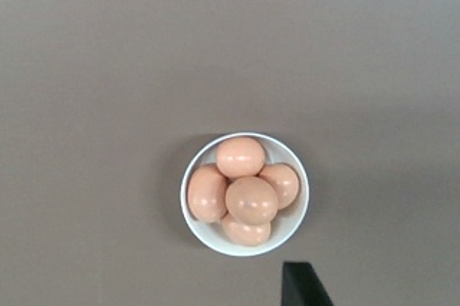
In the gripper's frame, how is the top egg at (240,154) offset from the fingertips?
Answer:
Right 8.7 centimetres, down 5.5 centimetres, forward 33.5 centimetres.
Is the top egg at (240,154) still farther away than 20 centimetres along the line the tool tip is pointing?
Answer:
Yes.
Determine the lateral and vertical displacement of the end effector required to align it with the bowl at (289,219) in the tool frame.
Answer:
Right 13.5 centimetres, down 12.0 centimetres.
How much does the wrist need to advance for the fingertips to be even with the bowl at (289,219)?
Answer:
About 34.4 centimetres.
